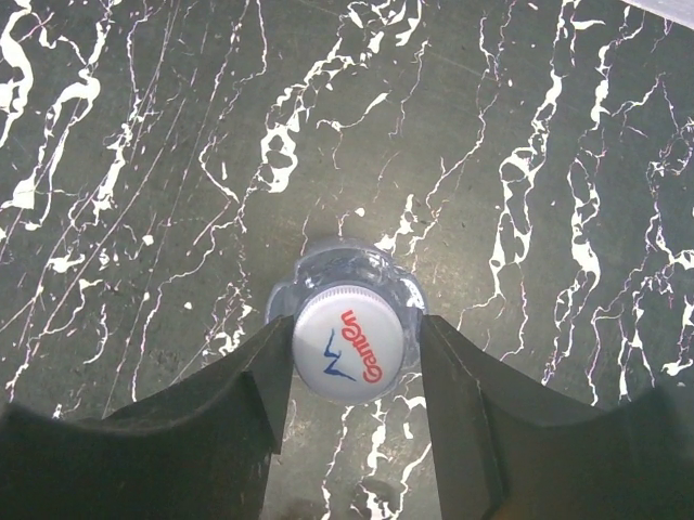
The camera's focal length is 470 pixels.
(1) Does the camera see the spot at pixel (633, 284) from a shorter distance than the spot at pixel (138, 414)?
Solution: no
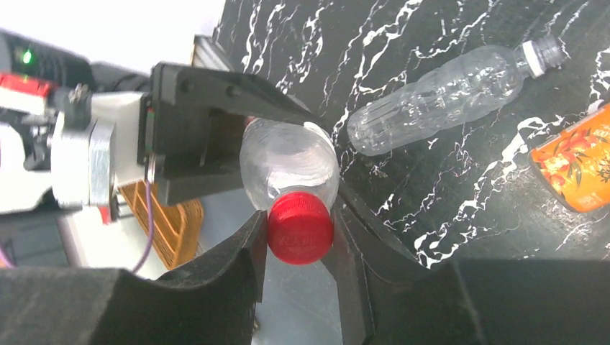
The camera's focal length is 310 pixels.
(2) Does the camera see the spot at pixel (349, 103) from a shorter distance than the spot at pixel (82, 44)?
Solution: yes
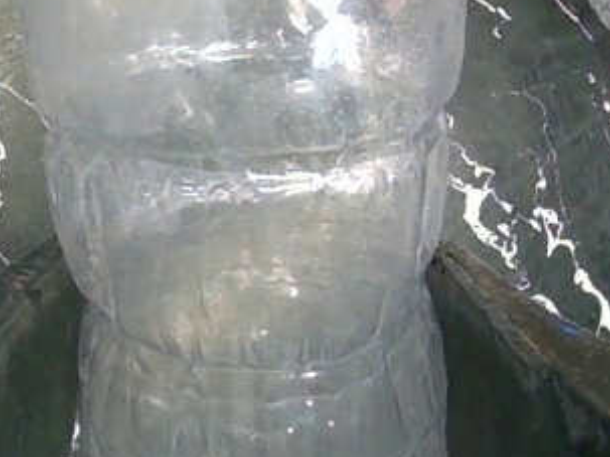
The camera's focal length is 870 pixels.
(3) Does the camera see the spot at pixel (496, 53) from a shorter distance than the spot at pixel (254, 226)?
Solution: no
